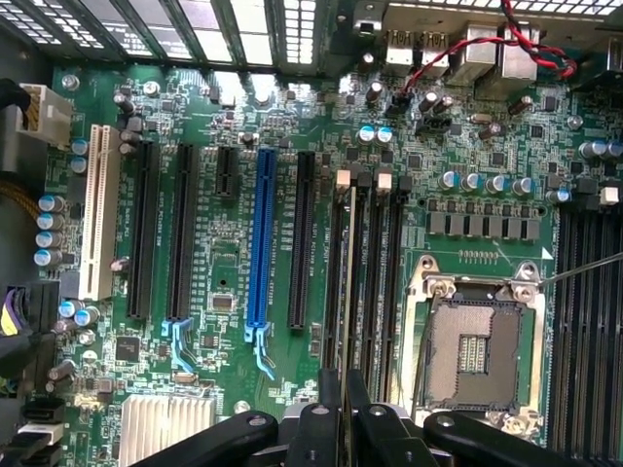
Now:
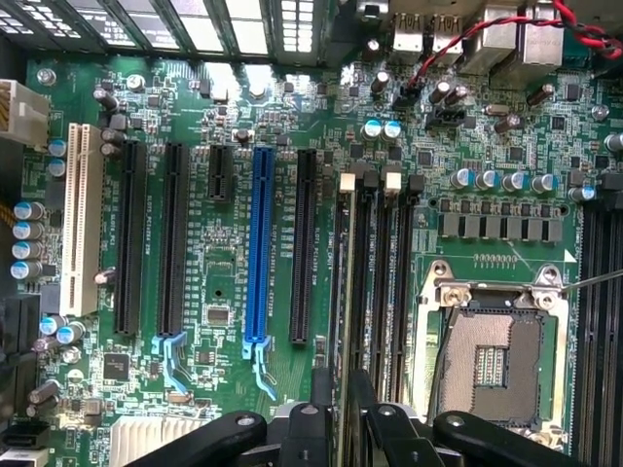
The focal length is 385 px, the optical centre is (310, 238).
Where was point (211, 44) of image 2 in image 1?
[221, 55]
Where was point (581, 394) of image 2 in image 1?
[556, 381]
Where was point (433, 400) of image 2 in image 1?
[419, 384]
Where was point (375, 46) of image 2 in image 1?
[370, 59]
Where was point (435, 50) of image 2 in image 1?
[424, 63]
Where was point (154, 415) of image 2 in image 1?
[161, 394]
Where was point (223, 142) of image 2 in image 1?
[230, 144]
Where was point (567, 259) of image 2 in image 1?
[544, 256]
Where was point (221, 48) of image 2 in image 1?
[230, 58]
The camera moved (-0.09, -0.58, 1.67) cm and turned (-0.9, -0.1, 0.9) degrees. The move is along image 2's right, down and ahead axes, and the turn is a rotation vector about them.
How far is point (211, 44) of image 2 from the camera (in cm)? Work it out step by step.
Match in image 1: (221, 55)
Lens distortion: small
With the camera's turn undone = (221, 55) rotated by (0.9, 0.1, -0.9) degrees = (218, 49)
Parallax in x = 218 - 211 = 7 px, too small to triangulate
Depth by eye ~ 17.3 cm
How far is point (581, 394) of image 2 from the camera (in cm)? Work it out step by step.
Match in image 1: (556, 381)
Lens distortion: small
With the camera's turn undone = (556, 381) rotated by (0.9, 0.1, -0.9) degrees = (558, 370)
Parallax in y = 370 - 394 = -24 px
Pixels from centre = 370 - 238 = 132 px
Depth = (focal length * move down - pixels from centre * move ahead) / parallax = (385 * (-0.58) - 132 * 1.67) / (-24) = (-223.3 - 220.44) / (-24) = -443.74 / (-24) = 18.5 cm
